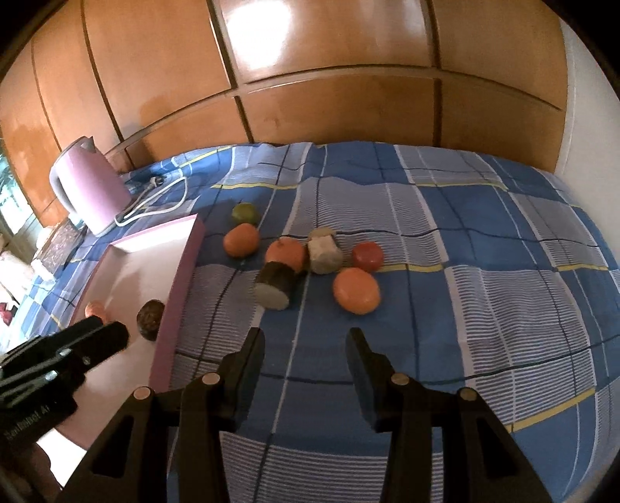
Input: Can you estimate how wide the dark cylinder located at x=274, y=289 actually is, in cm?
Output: I'd estimate 3.3 cm.
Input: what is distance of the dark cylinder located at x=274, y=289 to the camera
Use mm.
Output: Somewhere near 187 mm.
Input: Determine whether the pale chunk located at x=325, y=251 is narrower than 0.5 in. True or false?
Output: False.
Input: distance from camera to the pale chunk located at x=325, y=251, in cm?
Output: The depth is 20.6 cm.
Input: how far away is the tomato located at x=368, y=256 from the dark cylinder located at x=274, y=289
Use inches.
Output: About 3.4 in.
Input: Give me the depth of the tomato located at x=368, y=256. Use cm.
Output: Maybe 20.6 cm.
